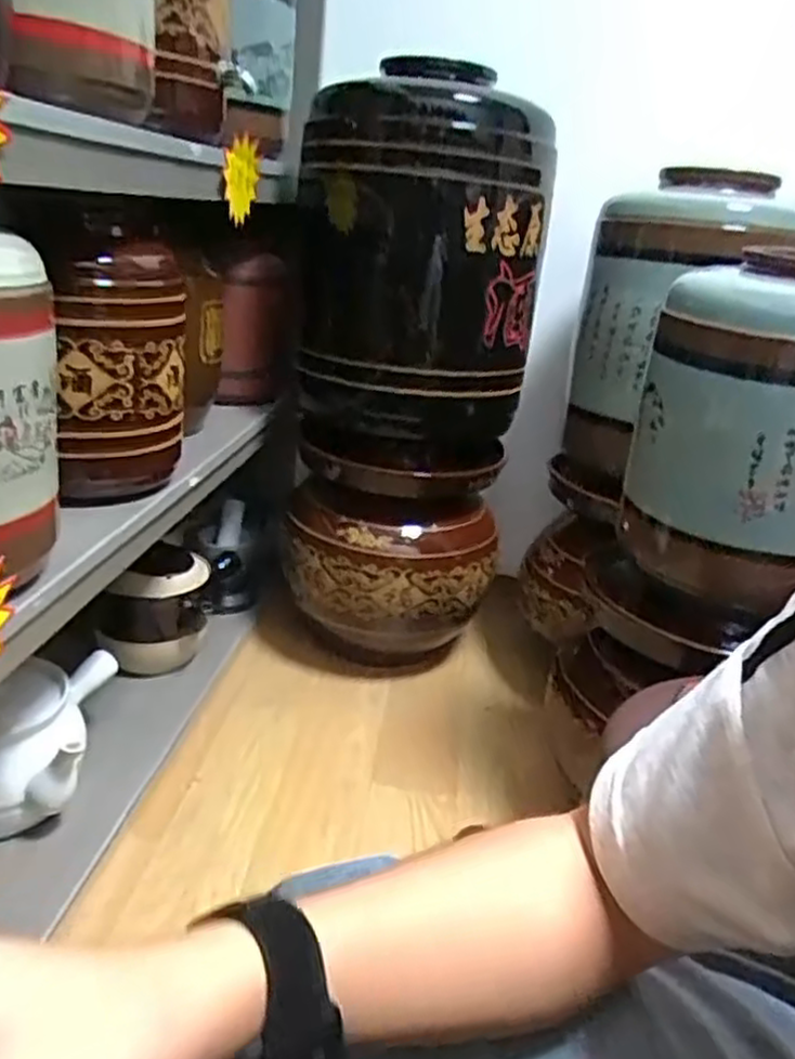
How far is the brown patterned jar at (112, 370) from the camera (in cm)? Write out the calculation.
Edge pixels: (120, 235), (120, 502)
Actual span ≈ 29.5 cm
Span in the image = 502 - 235 = 267 px
Focal length ≈ 790 px
Depth = focal length · actual span / span in the image = 790 · 29.5 / 267 = 87.3 cm
